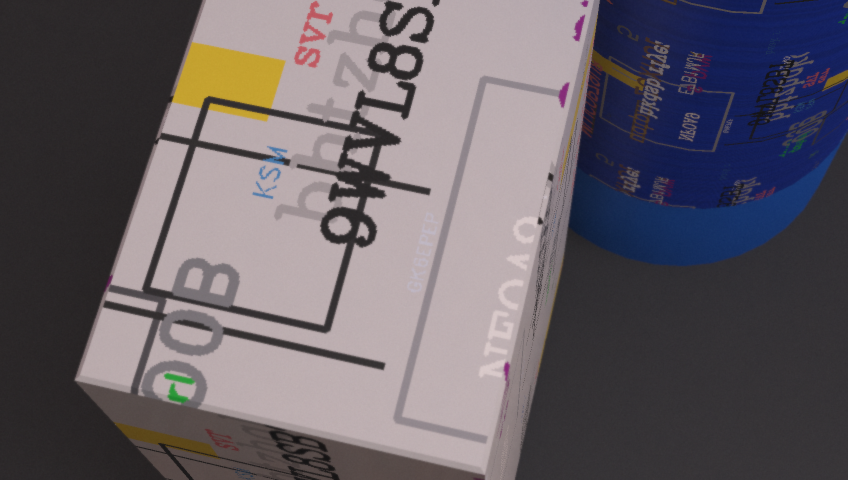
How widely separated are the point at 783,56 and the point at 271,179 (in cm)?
11.2

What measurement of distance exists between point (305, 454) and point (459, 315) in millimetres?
34

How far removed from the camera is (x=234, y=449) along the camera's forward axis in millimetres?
244

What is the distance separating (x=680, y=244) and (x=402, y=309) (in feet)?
0.56

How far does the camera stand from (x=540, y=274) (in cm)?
26.4

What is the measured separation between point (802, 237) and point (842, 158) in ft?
0.09

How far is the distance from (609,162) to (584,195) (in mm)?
27

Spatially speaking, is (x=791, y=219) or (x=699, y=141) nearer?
(x=699, y=141)

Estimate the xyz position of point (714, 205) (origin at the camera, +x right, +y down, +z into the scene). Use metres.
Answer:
(0.070, -0.008, 0.358)

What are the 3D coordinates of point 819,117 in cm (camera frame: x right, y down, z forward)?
(8.7, -2.7, 32.4)

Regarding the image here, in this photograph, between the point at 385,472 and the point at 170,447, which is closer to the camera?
the point at 385,472

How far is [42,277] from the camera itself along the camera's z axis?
15.83 inches

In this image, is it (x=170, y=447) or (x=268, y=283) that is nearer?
(x=268, y=283)

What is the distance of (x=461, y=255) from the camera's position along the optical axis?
0.23m

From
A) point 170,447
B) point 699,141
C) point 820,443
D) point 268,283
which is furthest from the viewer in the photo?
point 820,443

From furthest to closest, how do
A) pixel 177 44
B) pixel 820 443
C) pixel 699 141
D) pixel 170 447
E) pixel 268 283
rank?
pixel 177 44 → pixel 820 443 → pixel 699 141 → pixel 170 447 → pixel 268 283

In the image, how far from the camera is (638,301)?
1.290 ft

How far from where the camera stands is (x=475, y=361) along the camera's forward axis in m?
0.22

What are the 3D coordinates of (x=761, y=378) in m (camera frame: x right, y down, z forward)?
(0.088, 0.036, 0.384)

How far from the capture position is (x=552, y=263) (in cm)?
31.5

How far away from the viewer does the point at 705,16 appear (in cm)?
27.7

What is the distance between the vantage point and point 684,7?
0.28 meters

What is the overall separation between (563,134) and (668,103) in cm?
8.1
